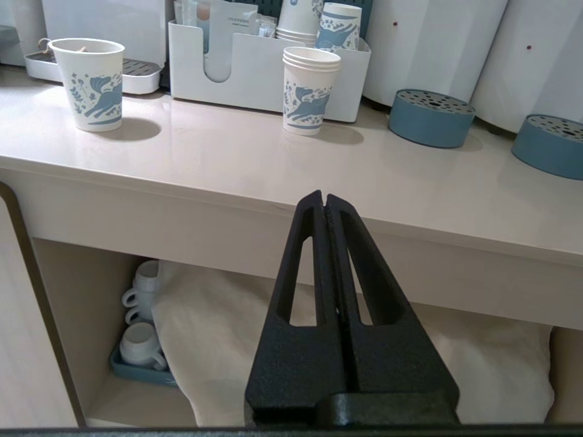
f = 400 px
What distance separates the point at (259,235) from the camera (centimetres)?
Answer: About 41.1 centimetres from the camera.
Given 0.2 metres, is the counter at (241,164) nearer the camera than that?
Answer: no
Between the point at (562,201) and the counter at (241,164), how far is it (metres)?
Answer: It comes to 0.385 metres.
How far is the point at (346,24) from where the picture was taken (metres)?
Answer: Estimated at 0.540 metres.
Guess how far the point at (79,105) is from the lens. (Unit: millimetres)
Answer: It's about 439 millimetres away.
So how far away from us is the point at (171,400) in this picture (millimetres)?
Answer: Roughly 713 millimetres.
